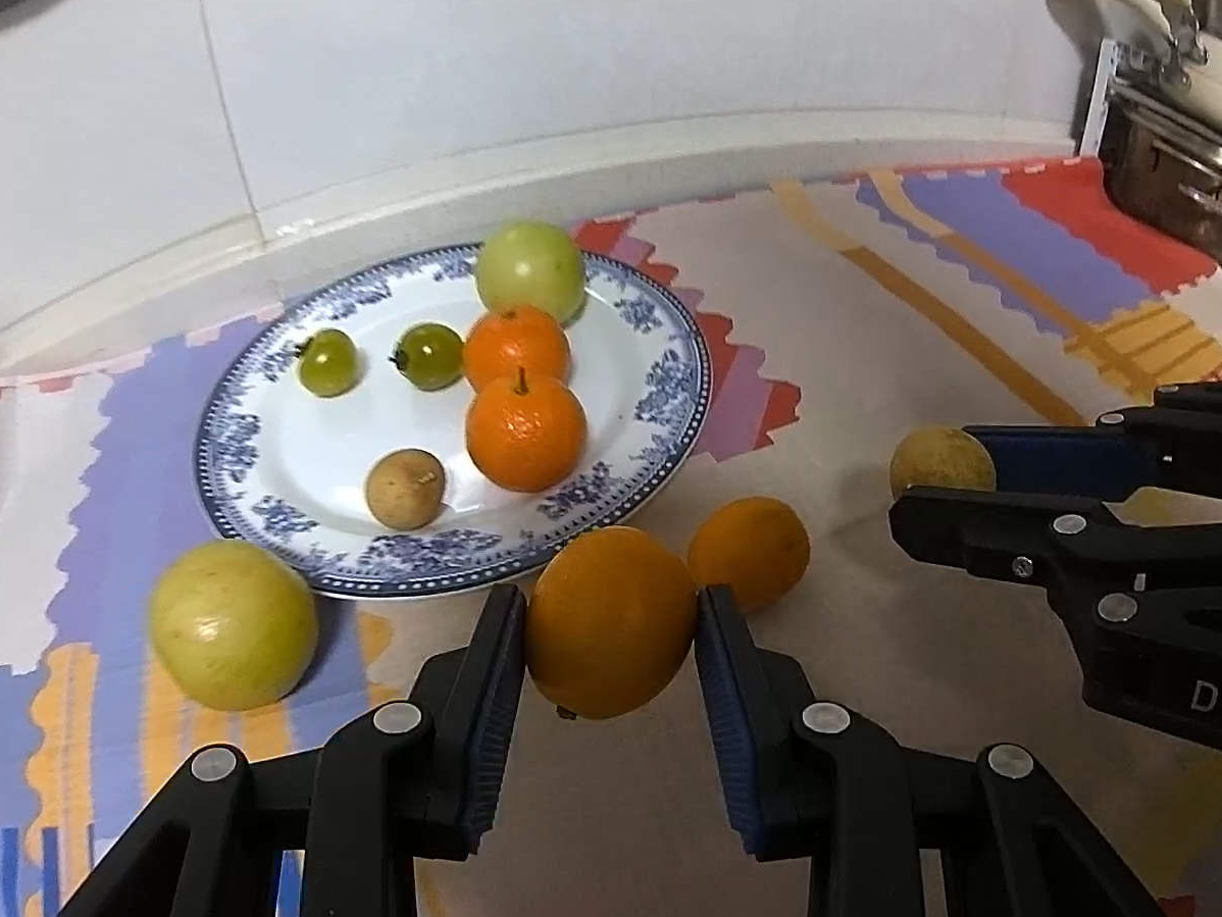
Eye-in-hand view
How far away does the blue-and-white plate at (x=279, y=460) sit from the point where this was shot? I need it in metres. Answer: 0.224 m
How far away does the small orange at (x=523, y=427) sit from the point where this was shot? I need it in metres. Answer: 0.195 m
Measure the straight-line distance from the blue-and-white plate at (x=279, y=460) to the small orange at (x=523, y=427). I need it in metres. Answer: 0.109 m
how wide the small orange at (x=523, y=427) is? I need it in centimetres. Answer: 3.9 cm
